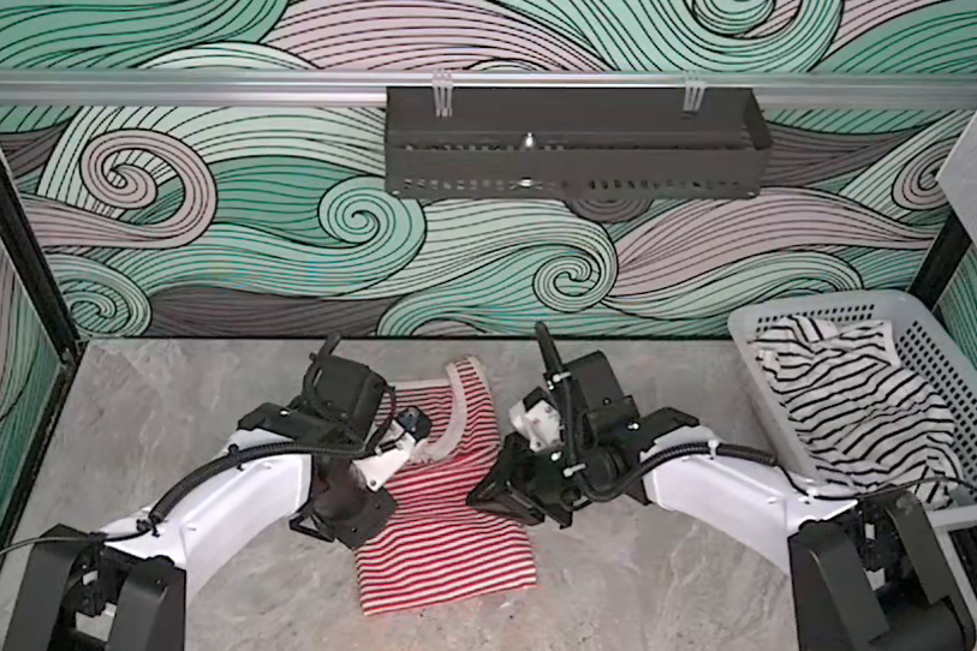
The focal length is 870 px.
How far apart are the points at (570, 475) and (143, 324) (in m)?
0.752
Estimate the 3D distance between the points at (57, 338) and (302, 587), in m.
0.551
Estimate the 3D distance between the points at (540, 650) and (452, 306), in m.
0.510
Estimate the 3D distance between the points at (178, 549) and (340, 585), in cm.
47.9
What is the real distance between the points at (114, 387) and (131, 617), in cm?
76.7
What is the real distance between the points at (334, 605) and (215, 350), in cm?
44.5
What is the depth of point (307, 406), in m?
0.758
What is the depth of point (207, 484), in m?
0.591
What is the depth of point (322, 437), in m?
0.678
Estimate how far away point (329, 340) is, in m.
0.809
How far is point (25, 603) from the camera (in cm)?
50.4
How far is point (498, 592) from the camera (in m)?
0.963
